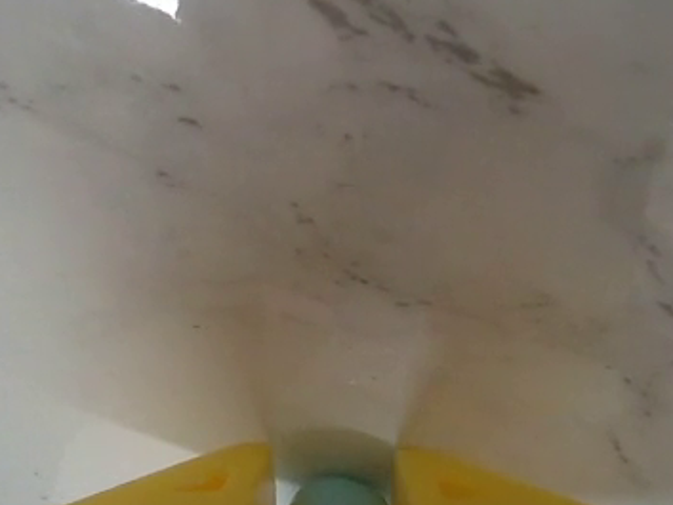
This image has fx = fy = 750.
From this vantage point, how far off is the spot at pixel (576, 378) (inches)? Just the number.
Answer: 3.2
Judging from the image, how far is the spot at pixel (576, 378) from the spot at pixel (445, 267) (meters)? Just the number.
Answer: 0.021
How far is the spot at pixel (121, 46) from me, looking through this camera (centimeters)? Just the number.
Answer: 6.0
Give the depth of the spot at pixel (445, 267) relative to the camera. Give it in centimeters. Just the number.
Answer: 7.2
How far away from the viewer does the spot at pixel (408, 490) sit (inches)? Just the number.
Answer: 3.2
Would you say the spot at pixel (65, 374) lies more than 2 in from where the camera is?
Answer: yes
